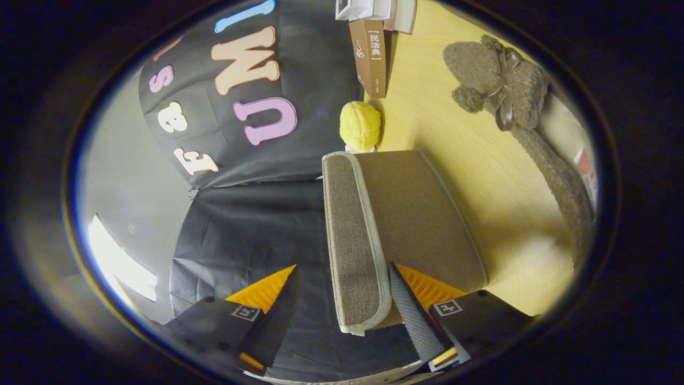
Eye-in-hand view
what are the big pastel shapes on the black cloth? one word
Letters
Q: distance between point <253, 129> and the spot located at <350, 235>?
approx 0.895 meters
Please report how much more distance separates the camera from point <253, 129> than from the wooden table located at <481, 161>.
I'd say 0.587 meters.
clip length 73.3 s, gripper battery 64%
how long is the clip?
The clip is 73.3 s long.
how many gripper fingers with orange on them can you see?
Two fingers
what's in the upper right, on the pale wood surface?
A fuzzy brown item with a ribbon bow
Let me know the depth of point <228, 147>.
Depth: 0.808 meters.
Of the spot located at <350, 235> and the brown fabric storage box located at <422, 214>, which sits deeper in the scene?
The brown fabric storage box, by depth.
